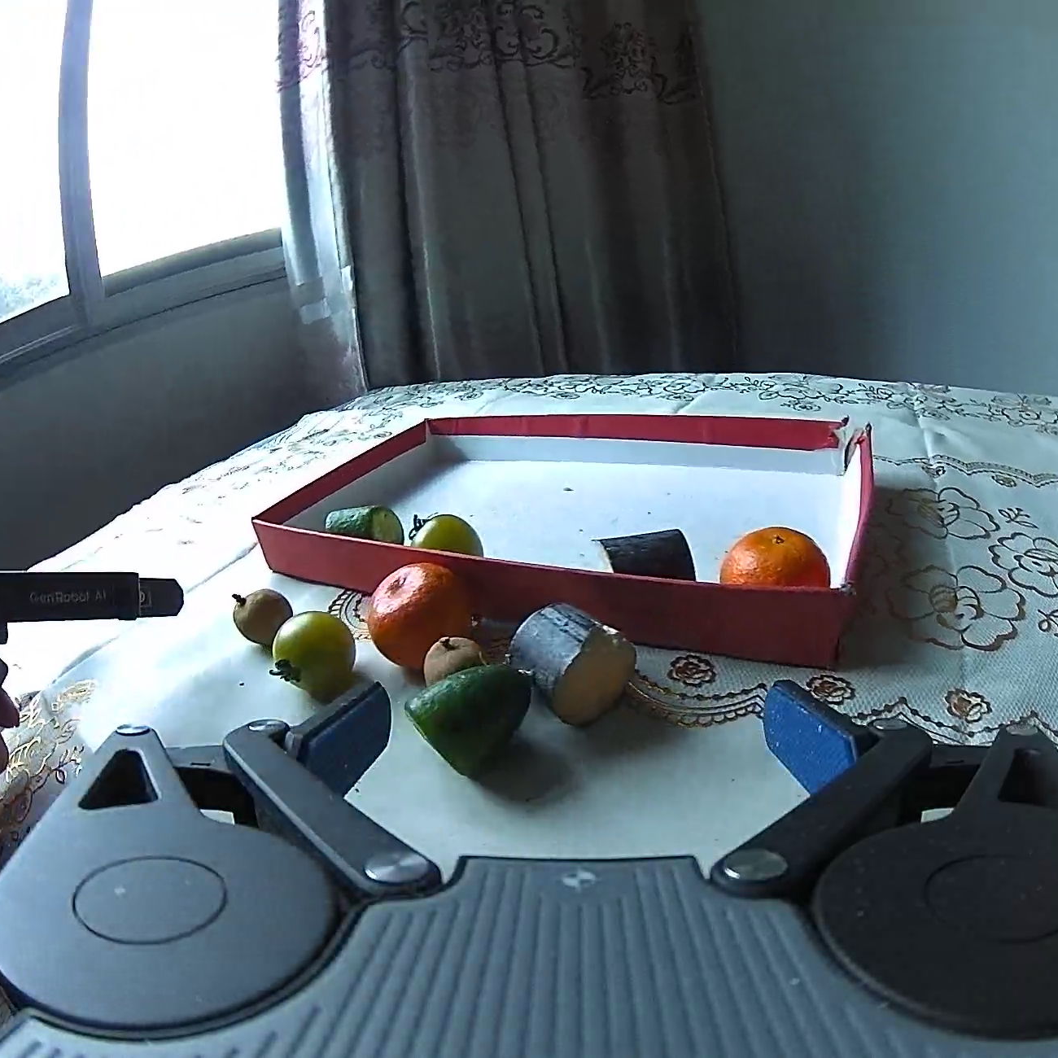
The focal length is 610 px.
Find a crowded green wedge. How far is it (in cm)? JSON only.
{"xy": [469, 706], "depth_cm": 17.7}
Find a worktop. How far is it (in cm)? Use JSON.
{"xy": [1017, 679], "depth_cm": 17.8}
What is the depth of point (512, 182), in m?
0.867
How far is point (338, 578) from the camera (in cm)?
29.9
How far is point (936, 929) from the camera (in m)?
0.041
